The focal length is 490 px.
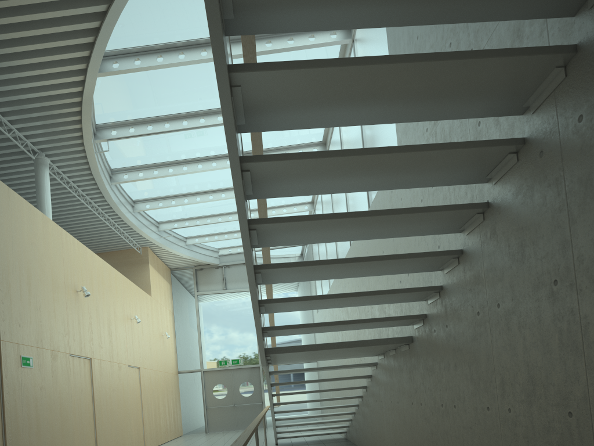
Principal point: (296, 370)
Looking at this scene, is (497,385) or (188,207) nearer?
(497,385)

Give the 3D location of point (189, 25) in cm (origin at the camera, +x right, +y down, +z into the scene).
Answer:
(-138, -443, 633)

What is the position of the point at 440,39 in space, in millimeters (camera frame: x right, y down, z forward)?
(1062, -2445, 3645)

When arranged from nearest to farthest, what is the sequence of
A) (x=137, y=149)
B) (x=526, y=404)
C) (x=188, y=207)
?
(x=526, y=404)
(x=137, y=149)
(x=188, y=207)

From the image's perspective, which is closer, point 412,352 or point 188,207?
point 412,352

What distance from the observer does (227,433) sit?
15687mm

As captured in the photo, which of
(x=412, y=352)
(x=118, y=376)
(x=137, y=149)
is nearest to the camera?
(x=412, y=352)

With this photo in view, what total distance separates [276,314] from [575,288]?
48.5 ft

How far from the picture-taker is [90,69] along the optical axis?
6.09 m

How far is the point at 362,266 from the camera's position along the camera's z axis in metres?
3.68

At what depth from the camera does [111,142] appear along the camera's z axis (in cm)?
888

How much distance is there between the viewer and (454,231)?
11.6ft

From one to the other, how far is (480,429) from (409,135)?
281 centimetres

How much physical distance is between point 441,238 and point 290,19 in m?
2.32

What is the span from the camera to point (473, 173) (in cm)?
293

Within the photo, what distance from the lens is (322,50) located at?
7.27 m

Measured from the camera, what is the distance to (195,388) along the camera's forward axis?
1665cm

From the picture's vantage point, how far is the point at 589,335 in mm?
2219

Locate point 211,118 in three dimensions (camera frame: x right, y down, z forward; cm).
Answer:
(-146, -430, 842)

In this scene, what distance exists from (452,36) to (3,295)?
18.4 feet

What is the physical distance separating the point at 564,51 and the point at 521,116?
498mm

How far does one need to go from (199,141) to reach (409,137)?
6.01m

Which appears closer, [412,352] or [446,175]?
[446,175]
